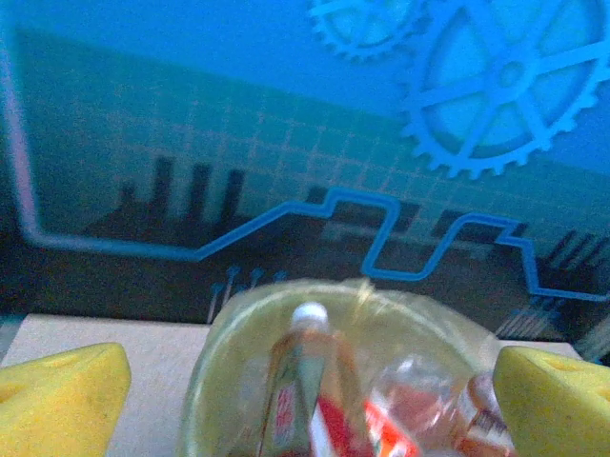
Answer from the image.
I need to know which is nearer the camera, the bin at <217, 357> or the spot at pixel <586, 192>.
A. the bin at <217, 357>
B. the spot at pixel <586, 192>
A
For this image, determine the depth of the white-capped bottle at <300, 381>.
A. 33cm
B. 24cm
B
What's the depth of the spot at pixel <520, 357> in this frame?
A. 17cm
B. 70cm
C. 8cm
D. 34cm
C
